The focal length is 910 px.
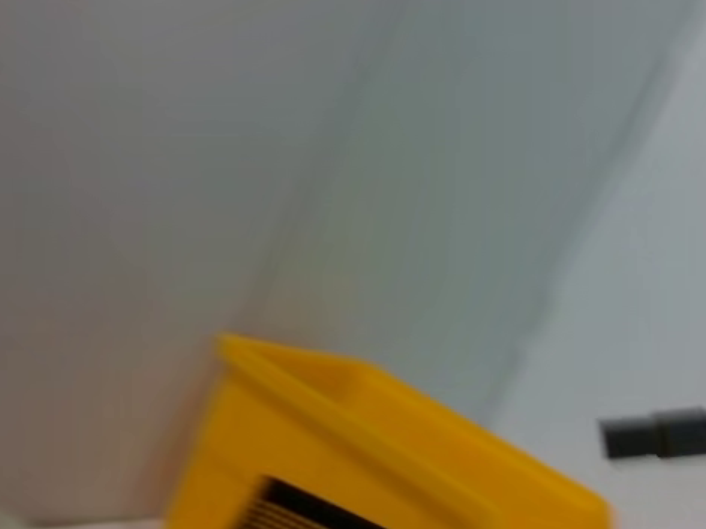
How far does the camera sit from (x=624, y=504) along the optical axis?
0.776m

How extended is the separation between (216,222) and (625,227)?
17.90 inches

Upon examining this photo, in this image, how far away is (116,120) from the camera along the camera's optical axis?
0.400 meters

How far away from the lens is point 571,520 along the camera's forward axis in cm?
49.1

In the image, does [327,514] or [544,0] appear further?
[544,0]

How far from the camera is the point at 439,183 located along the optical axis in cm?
61.7

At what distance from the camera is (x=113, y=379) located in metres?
0.459

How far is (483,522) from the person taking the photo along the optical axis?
386 millimetres

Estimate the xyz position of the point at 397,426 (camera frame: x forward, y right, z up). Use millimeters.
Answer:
(562, 27, -99)

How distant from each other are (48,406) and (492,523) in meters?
0.212

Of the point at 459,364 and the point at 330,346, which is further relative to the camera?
the point at 459,364

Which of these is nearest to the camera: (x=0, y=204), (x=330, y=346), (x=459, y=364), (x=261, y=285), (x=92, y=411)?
(x=0, y=204)

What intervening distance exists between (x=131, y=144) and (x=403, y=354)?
31.8 cm

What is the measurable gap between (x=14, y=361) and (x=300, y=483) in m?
0.147

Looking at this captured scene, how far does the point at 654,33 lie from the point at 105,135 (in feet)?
1.755

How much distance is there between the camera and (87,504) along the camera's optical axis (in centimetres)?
48.1

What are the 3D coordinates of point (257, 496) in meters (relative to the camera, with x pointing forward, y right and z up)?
(0.331, -0.035, -0.084)

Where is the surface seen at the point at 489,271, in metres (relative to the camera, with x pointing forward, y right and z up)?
(0.721, 0.107, -0.006)

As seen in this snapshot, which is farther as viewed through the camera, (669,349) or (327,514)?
(669,349)

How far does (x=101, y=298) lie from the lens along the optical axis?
432mm

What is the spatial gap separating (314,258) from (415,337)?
0.521 ft

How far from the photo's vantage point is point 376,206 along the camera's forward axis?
572mm

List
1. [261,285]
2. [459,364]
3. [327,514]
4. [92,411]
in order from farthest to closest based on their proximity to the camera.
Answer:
[459,364]
[261,285]
[92,411]
[327,514]
